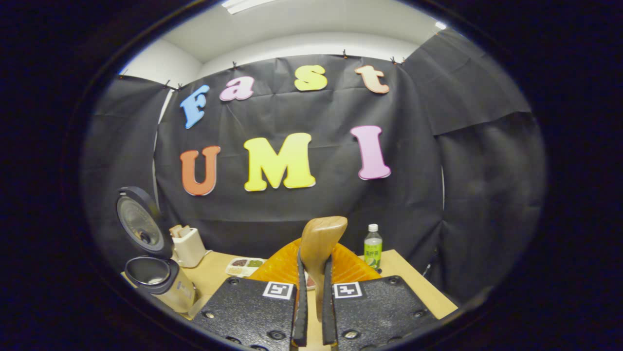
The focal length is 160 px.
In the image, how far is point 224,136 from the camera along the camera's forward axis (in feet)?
2.41

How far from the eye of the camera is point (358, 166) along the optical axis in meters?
0.71

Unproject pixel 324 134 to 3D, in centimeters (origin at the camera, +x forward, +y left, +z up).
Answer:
(74.2, -6.8, 25.1)

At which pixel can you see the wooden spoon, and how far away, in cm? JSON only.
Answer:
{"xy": [319, 243], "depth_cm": 9.8}

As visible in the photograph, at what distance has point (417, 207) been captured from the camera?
0.68 m

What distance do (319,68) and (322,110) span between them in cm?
37.2

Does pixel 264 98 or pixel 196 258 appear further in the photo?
pixel 264 98

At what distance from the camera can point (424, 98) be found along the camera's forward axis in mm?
648

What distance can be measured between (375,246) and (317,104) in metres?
0.78

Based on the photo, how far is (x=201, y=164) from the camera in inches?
28.35

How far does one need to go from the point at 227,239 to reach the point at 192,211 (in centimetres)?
27.7

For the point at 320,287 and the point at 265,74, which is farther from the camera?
the point at 265,74

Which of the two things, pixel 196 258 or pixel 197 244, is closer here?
pixel 196 258

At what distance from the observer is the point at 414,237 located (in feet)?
2.23

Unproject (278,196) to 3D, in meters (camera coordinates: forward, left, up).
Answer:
(0.721, 0.153, -0.090)

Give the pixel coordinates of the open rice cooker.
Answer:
(158,280)

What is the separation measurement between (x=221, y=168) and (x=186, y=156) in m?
0.29

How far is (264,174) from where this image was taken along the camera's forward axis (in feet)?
2.41

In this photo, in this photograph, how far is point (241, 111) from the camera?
739 mm
